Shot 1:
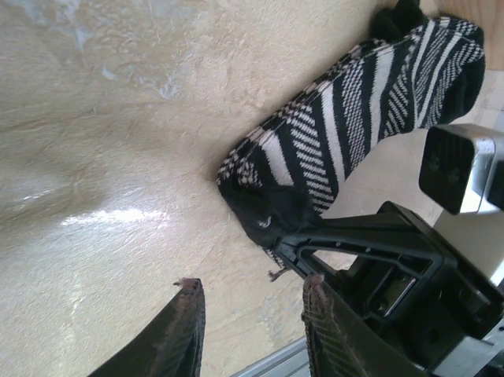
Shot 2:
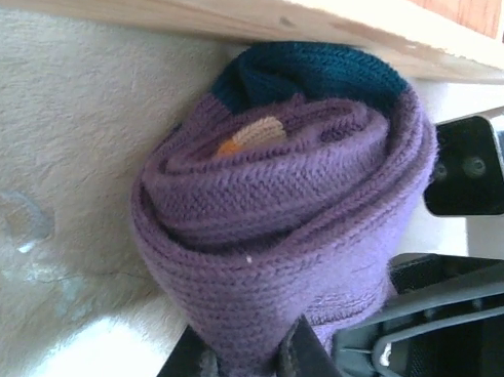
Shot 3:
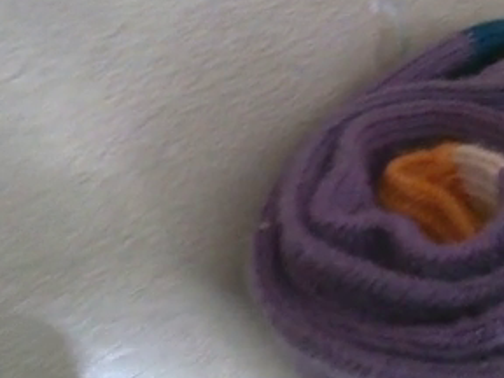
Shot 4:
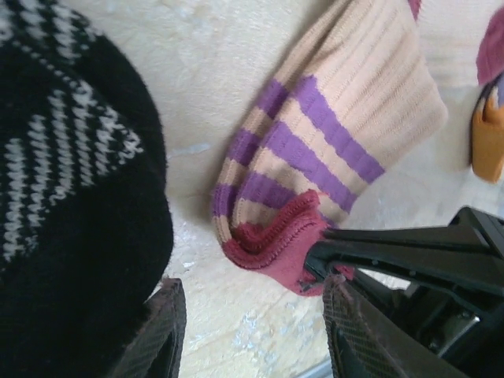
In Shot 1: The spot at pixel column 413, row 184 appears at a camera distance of 353 millimetres.
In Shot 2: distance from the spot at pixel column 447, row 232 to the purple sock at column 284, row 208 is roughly 243 millimetres
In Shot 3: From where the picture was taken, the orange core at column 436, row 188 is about 103 millimetres away.
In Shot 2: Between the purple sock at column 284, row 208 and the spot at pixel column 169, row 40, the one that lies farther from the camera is the spot at pixel column 169, row 40.
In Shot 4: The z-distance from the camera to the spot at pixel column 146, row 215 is 68 millimetres.
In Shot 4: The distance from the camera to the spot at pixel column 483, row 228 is 145 millimetres.
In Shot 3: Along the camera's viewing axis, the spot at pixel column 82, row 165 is 97 millimetres out.
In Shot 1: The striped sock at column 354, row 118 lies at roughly 185 millimetres from the camera.
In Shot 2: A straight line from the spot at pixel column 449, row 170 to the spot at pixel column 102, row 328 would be 149 millimetres long.
